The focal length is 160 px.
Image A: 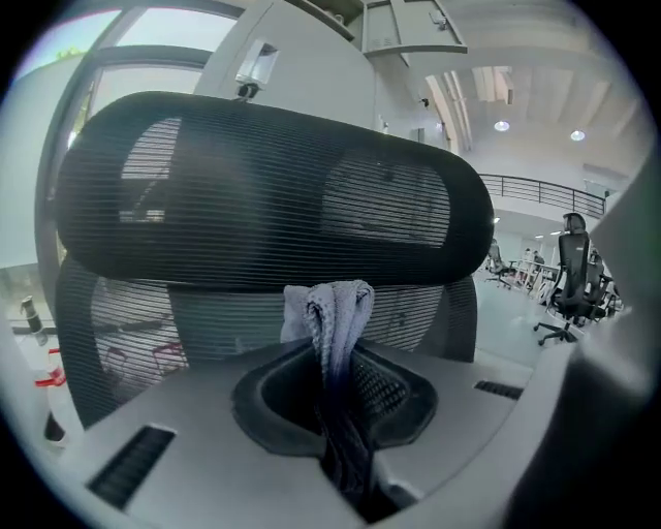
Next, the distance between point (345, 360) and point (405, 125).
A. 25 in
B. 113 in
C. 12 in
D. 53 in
A.

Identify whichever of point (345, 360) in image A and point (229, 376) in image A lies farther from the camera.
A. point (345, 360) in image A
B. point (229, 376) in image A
A.

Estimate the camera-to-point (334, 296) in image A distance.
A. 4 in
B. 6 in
A.

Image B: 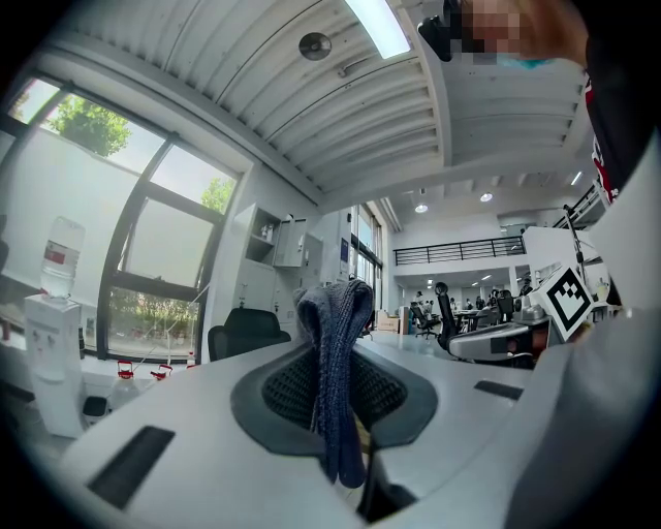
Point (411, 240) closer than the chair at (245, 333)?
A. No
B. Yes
A.

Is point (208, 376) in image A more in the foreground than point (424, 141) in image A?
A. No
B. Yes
B.

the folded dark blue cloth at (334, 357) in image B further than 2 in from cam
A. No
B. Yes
B.

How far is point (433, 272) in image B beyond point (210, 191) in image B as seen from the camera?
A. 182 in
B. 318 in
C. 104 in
A.

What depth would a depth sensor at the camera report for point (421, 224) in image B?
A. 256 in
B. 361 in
A.

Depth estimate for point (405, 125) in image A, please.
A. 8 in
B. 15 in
B.

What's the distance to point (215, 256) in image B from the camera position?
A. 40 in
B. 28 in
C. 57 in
C.

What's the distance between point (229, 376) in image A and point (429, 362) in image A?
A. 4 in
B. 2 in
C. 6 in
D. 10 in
A.

